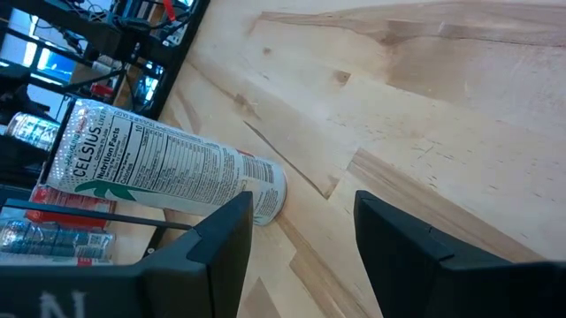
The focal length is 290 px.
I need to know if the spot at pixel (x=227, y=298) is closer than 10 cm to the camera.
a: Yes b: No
a
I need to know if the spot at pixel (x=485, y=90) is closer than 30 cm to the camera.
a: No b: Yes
b
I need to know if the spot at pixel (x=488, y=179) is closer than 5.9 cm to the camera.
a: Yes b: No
b
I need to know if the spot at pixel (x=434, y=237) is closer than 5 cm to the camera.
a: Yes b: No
b
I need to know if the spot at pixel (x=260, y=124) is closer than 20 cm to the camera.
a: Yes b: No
b
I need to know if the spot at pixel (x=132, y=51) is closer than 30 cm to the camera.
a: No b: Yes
a
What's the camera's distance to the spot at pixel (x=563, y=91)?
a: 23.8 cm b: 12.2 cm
b
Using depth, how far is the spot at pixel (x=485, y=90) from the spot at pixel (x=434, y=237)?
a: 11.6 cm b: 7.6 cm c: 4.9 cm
a
